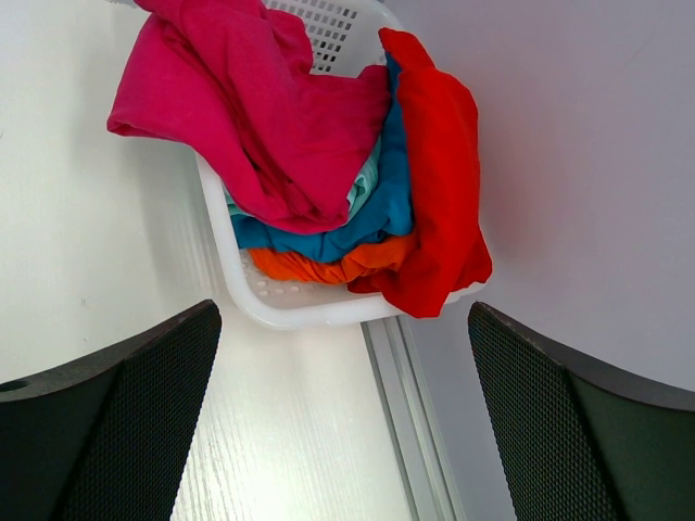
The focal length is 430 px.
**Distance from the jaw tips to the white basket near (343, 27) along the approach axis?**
0.426m.

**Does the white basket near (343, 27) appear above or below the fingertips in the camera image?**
Above.

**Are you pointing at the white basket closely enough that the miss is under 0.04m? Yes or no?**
No.

